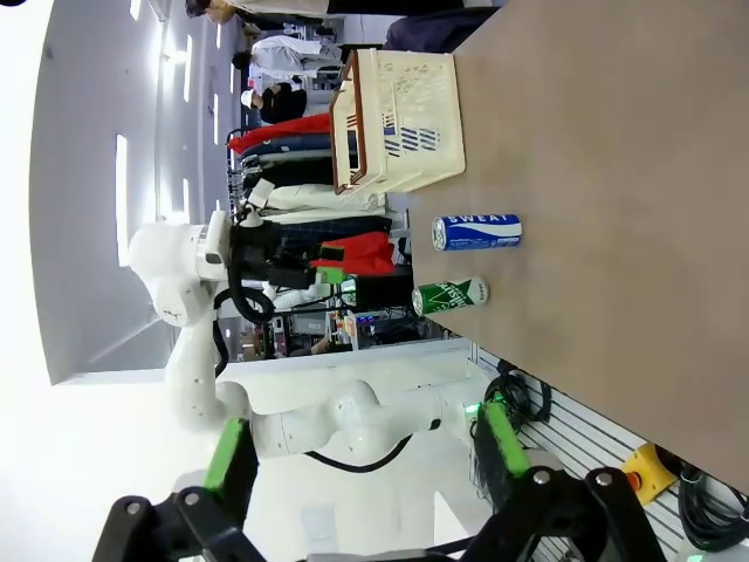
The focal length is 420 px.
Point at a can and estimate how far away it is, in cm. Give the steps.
Pixel: (459, 233)
Edges: (476, 216), (477, 249)
Span in the image = √((477 − 476)² + (249 − 216)²) = 33 px
True span ≈ 4.9 cm
Depth = focal length × true span / span in the image = 420 × 4.9 / 33 = 62.4 cm
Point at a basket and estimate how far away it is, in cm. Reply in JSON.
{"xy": [396, 98], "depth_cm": 73.6}
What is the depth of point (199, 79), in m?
5.11
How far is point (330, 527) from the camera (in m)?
2.02
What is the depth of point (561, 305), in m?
0.54
